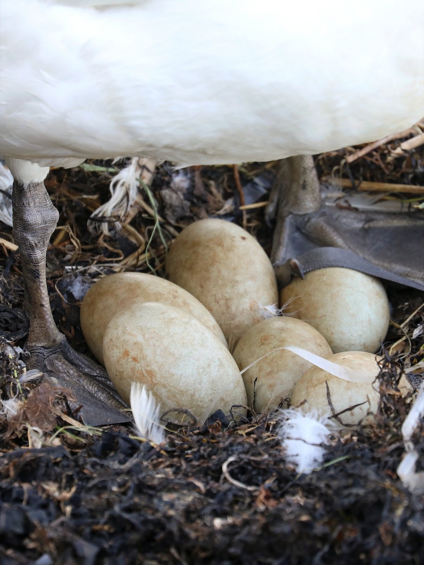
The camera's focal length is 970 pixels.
### gripper aperture needed for the white feather at pixel [304, 438]? Reply in plain English.
The breadth of the white feather at pixel [304, 438] is about 30 mm.

### What's the actual width across the cream colored egg at pixel [129, 294]? Reply in plain English.
Side to side, the width of the cream colored egg at pixel [129, 294] is about 67 mm.

### How far does the white feather at pixel [304, 438] lie from the point of view of this shot? Reply in plain English.
Relative to the camera, the white feather at pixel [304, 438] sits at a depth of 551 mm.

